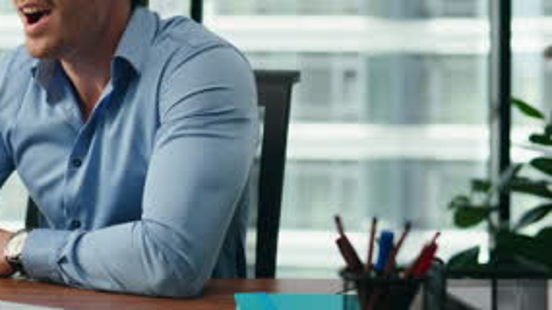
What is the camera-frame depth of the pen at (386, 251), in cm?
193.4
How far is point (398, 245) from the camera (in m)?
1.930
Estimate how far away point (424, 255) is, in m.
1.919
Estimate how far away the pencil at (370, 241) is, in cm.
197.6
